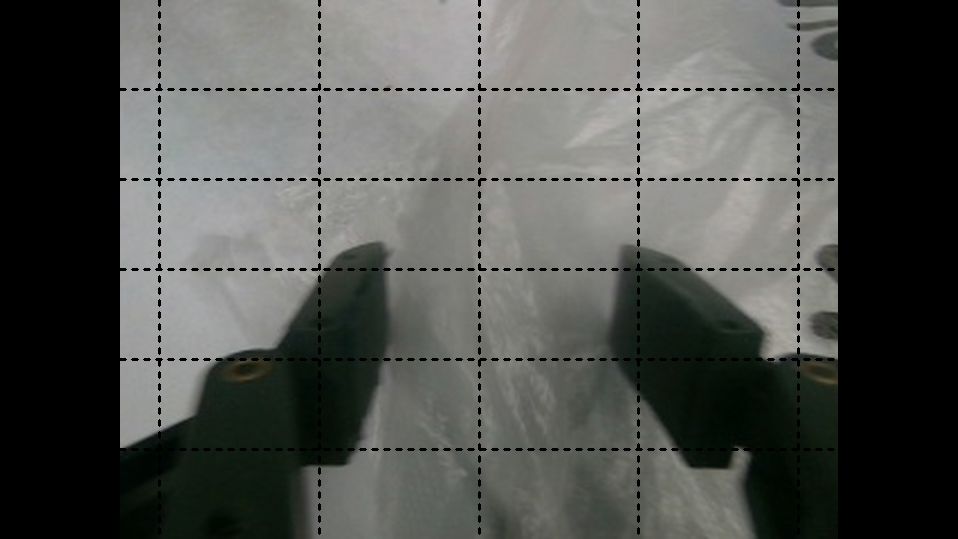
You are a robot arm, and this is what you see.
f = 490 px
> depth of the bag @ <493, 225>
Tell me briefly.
11.7 cm, roughly.
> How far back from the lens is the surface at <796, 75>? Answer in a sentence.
It's roughly 14.2 cm from the lens.
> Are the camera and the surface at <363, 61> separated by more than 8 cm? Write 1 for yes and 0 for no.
1
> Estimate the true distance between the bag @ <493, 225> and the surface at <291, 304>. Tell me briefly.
Estimated: 4.9 cm.
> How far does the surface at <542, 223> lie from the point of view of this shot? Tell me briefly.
Around 11.8 cm.
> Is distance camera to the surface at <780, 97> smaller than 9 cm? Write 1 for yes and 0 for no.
0
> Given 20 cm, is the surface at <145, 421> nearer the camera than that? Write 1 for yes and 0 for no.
1
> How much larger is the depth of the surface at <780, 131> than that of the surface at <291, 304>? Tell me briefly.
Roughly 2.6 cm.
